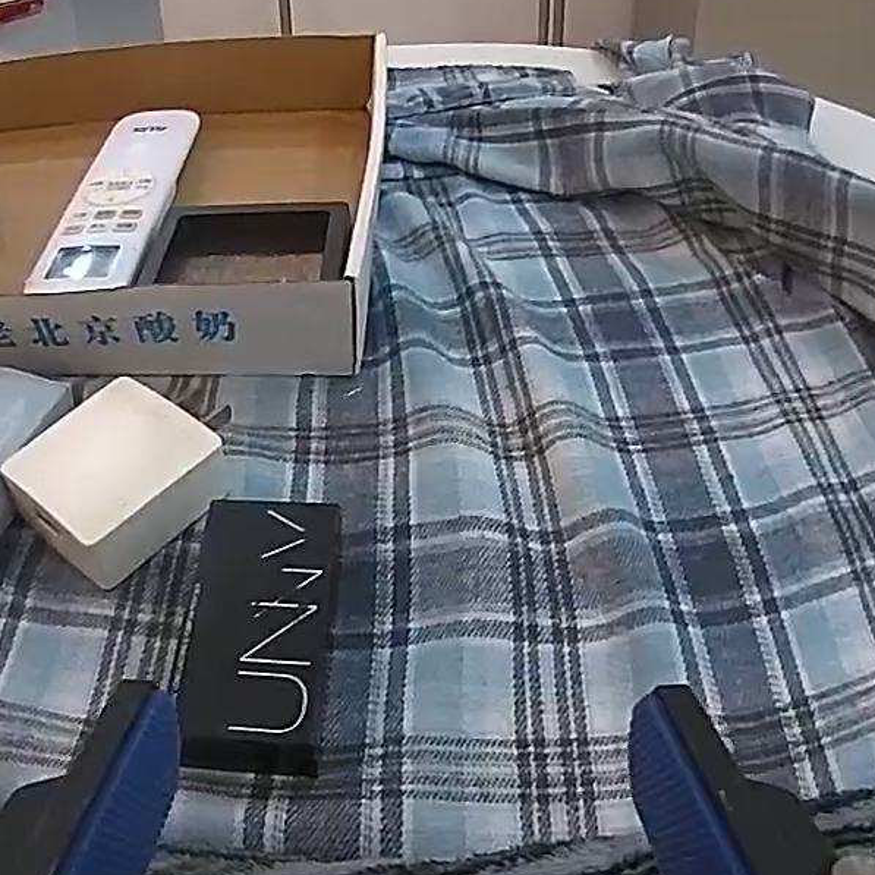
Horizontally in the image, the cardboard tray at (49, 346) is, relative to the black box at (271, 639), to the left.
In image terms, the vertical direction the black box at (271, 639) must move to reach the cardboard tray at (49, 346) is up.
